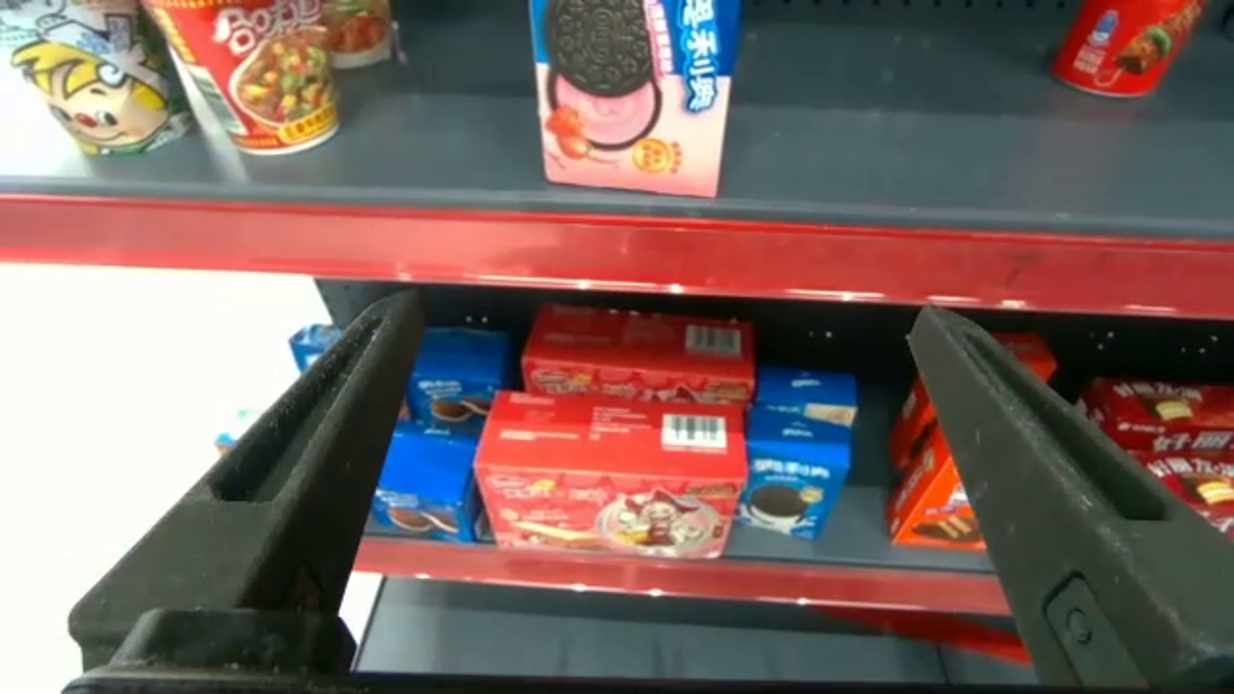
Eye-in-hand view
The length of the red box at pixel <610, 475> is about 24 cm.
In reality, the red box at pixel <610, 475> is 15 cm wide.
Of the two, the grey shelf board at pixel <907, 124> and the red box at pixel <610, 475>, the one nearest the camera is the grey shelf board.
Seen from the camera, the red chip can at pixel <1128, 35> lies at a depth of 42 cm.
